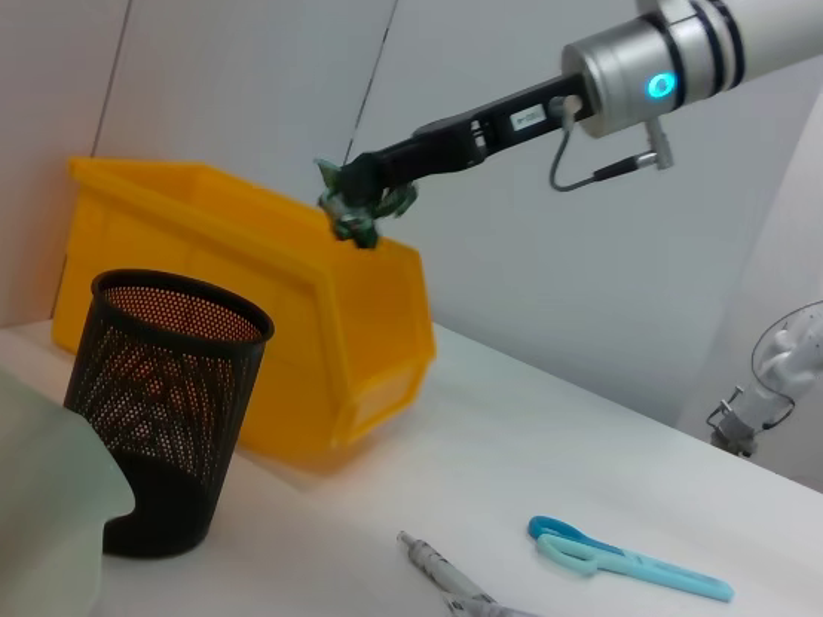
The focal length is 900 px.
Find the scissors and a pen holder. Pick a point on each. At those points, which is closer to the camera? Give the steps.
Scissors: pixel (624, 559), depth ≈ 51.6 cm
Pen holder: pixel (167, 408), depth ≈ 37.8 cm
Depths: 37.8 < 51.6
Closer to the camera: pen holder
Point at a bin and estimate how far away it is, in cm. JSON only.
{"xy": [318, 350], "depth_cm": 47.7}
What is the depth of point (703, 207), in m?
0.833
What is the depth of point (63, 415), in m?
0.376
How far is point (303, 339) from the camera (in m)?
0.482
